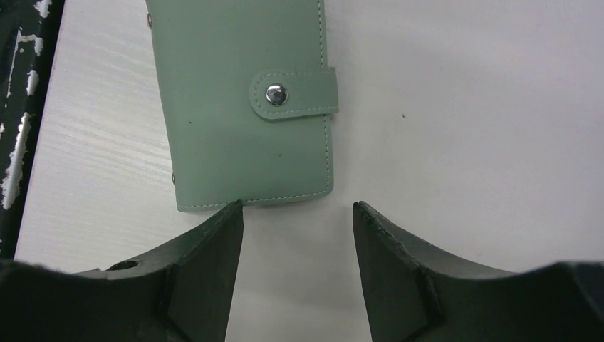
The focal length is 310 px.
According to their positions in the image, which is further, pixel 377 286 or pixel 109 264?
pixel 109 264

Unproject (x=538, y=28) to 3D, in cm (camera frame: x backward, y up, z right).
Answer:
(-17.1, 8.0, 13.3)

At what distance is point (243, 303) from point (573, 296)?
0.163 metres

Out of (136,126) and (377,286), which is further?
(136,126)

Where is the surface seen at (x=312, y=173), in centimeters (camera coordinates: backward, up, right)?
(-15.1, -0.1, 0.6)

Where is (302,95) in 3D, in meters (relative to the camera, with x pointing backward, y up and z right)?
(-0.141, 0.035, 0.001)

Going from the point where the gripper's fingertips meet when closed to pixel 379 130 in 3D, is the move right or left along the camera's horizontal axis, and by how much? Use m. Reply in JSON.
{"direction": "right", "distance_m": 0.044}

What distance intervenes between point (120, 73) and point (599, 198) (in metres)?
0.287

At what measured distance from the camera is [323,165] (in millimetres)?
151

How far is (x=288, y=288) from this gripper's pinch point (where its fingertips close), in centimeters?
5.5

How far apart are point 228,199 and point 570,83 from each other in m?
0.206

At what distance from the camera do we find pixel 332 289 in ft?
0.584

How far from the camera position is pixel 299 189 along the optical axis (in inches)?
5.93

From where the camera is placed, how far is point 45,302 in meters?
0.038

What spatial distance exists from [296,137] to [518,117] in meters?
0.134

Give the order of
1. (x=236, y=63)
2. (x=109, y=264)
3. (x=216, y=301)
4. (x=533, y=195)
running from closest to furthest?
1. (x=216, y=301)
2. (x=236, y=63)
3. (x=109, y=264)
4. (x=533, y=195)

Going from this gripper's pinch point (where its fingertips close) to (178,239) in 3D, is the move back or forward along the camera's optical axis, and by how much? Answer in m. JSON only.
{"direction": "back", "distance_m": 0.053}

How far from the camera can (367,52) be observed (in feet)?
0.524

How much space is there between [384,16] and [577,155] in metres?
0.147

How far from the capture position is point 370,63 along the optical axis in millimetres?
161

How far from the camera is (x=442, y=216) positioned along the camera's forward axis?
18.1 centimetres

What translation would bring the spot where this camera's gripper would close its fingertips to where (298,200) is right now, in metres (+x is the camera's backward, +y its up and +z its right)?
(-0.003, 0.003, 0.001)

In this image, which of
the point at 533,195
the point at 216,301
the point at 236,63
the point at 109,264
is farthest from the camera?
the point at 533,195

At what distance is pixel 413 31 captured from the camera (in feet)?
0.529

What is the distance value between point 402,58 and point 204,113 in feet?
0.347

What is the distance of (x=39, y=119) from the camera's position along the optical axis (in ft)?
0.469
